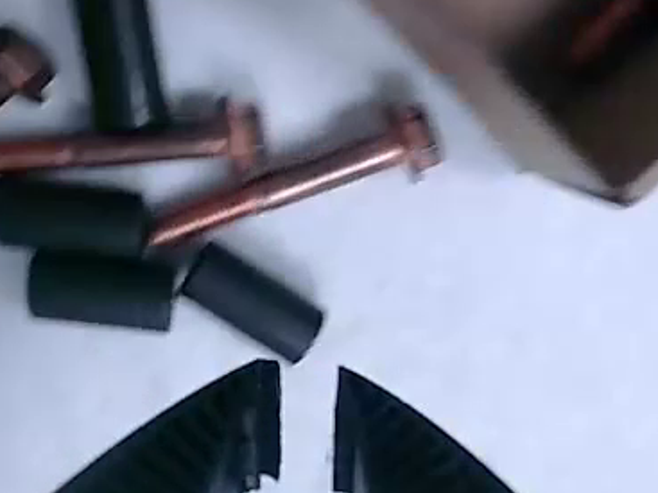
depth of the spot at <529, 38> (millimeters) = 204
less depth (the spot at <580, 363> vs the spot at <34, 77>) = spot at <34, 77>
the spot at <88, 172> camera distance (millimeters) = 203
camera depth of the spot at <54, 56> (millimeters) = 199
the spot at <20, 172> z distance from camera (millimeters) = 195
